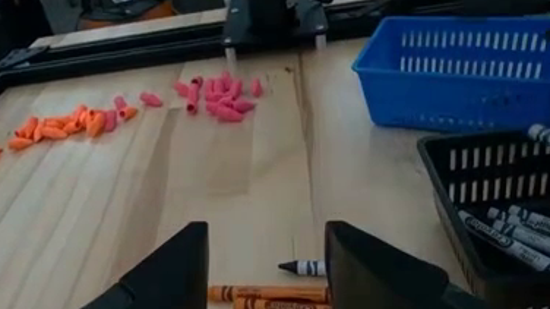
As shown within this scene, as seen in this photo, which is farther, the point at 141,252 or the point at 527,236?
the point at 141,252

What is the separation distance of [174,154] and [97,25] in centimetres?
207.8

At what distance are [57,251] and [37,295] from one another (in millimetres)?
40

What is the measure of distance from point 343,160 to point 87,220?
20.8 cm

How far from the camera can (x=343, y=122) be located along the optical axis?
0.429 meters

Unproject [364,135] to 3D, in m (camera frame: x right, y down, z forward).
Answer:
(0.074, -0.016, 0.407)

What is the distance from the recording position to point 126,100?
0.525m

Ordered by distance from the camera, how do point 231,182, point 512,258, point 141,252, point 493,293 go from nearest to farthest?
point 493,293 → point 512,258 → point 141,252 → point 231,182

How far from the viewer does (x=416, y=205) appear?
1.087ft

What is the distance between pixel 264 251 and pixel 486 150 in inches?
5.96

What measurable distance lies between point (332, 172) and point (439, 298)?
0.303 meters

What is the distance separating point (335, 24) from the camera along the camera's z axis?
568 mm

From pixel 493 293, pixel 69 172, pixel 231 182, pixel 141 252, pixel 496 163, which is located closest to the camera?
pixel 493 293

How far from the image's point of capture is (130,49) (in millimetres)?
605

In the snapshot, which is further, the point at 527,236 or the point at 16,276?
the point at 16,276

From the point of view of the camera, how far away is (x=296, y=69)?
527 millimetres

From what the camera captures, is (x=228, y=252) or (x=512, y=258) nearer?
(x=512, y=258)

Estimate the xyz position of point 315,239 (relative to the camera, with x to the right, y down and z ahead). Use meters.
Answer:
(0.026, 0.056, 0.316)

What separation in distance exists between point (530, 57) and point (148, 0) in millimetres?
2185

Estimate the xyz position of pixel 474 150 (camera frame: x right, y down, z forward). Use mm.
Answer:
(121, -2, 299)

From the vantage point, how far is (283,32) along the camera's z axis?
563mm

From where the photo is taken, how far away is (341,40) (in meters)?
0.575

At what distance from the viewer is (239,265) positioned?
0.305 meters
